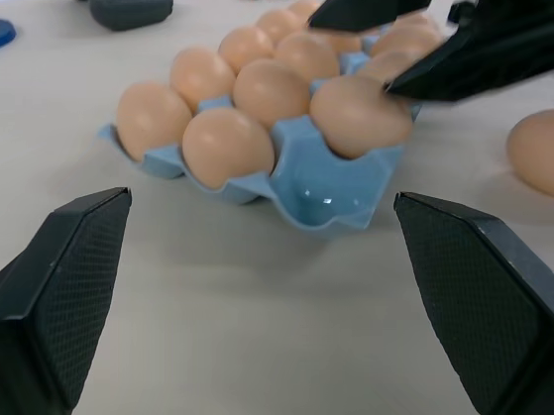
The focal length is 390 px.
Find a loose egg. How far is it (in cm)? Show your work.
Location: (531, 151)
Opposite edges: (530, 115), (530, 186)
Apparent size = 186 − 115 = 71 px
Physical size ≈ 3.2 cm
Depth = focal length × physical size / apparent size = 390 × 3.2 / 71 = 17.6 cm
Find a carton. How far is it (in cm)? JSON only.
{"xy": [316, 207], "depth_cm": 16.4}
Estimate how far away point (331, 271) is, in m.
0.146
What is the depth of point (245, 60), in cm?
21.7
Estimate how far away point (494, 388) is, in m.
0.065
